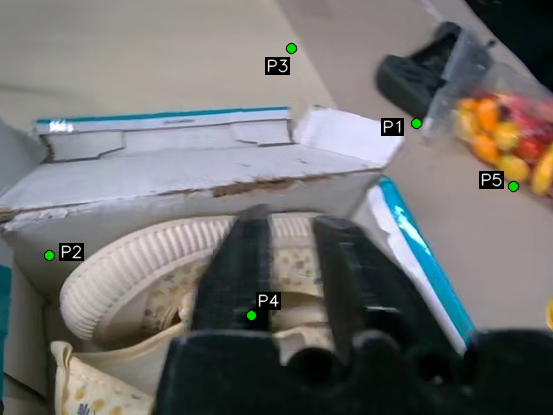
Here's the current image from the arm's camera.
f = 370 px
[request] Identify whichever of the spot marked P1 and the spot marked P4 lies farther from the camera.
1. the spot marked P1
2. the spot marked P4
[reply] 1
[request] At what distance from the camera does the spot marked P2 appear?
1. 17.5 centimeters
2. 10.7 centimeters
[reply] 1
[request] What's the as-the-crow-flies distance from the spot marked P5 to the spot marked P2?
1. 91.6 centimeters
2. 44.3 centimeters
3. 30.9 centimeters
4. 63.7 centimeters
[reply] 2
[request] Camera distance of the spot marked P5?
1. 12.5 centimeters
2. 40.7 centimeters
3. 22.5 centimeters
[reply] 2
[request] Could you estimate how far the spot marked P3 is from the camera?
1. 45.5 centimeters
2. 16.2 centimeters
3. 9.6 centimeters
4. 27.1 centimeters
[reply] 1
